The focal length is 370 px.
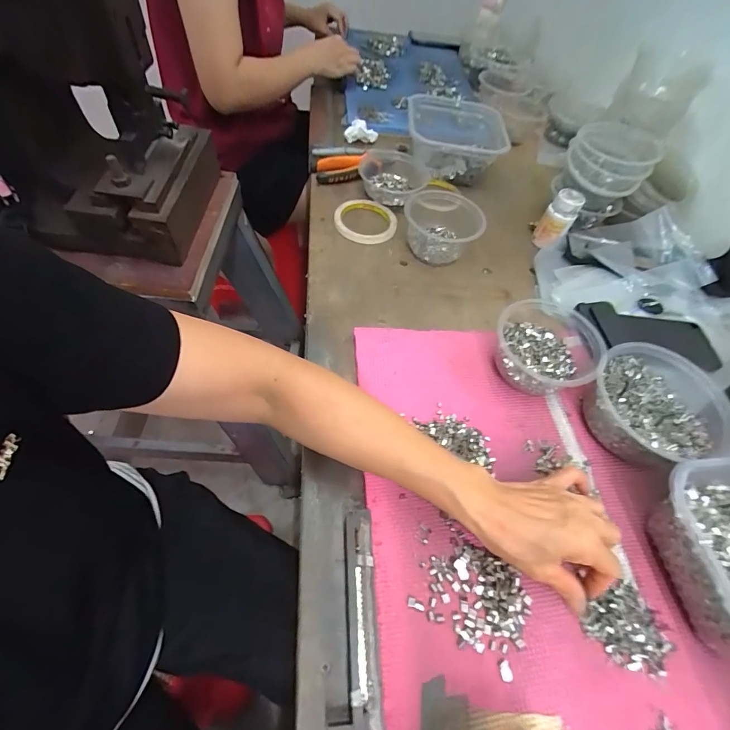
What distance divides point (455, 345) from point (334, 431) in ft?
0.715

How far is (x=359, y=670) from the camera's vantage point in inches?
10.57

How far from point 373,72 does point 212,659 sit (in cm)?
105.5

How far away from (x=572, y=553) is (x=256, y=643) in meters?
0.336

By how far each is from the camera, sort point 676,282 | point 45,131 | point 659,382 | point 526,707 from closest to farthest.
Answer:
point 526,707 < point 659,382 < point 45,131 < point 676,282

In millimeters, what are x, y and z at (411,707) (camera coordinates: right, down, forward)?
(35, 254, 275)

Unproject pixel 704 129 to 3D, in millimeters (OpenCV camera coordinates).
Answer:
(516, -358, 565)

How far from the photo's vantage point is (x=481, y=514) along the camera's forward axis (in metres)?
0.294

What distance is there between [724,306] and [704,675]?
1.546 ft

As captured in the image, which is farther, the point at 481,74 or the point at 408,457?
the point at 481,74

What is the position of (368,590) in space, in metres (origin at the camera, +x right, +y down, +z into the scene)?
(0.002, 0.180, 0.295)

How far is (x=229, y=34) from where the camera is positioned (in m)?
0.638

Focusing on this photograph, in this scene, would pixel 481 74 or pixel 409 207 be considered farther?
pixel 481 74

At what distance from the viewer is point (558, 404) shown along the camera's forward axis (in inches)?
16.89

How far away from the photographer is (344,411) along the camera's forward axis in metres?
0.317

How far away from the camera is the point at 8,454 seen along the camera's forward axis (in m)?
0.207

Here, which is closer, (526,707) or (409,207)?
(526,707)

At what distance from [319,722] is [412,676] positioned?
0.075m

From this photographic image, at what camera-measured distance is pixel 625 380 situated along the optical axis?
1.327 ft

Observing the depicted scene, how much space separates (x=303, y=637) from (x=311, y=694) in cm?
3.6

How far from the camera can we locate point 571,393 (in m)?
0.435

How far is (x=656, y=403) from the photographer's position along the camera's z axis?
404mm

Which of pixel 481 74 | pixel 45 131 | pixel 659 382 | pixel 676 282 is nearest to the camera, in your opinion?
pixel 659 382
